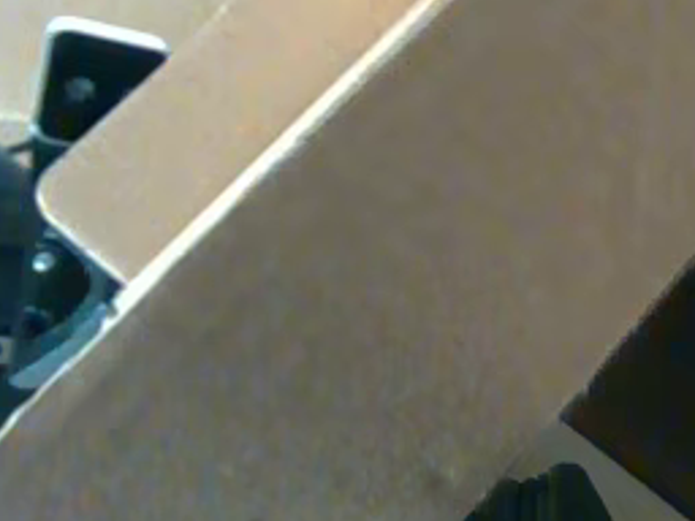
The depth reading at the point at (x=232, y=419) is 76 millimetres.
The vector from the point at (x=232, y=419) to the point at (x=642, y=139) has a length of 45 millimetres.
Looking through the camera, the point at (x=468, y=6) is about 72 millimetres away.
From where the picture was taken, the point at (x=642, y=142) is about 81 millimetres away.
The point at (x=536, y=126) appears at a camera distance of 77 millimetres.
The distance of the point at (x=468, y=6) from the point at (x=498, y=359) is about 33 millimetres.
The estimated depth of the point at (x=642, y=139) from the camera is 81 millimetres.
